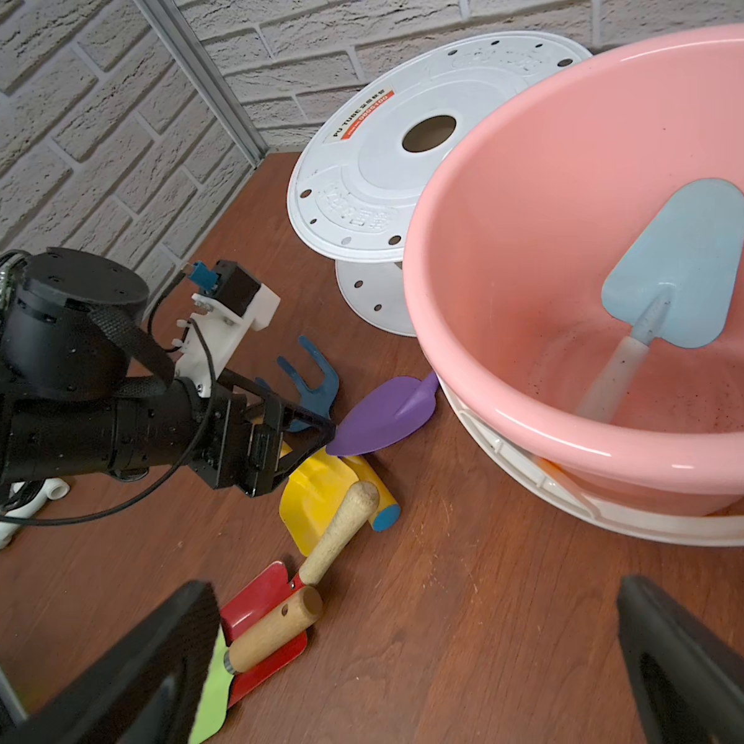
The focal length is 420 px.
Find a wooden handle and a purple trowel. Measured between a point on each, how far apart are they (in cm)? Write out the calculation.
Wooden handle: pixel (299, 611), depth: about 28.4 cm
Purple trowel: pixel (390, 414), depth: about 37.4 cm
Gap in the image plane: about 12.8 cm
Depth gap = 37.4 - 28.4 = 9.0 cm
Distance = sqrt(gap in the image plane^2 + depth gap^2) = sqrt(12.8^2 + 9.0^2) = 15.6 cm
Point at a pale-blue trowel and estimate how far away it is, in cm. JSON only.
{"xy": [671, 283], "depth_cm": 25.8}
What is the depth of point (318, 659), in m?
0.300
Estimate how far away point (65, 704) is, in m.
0.062
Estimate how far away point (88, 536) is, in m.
0.443
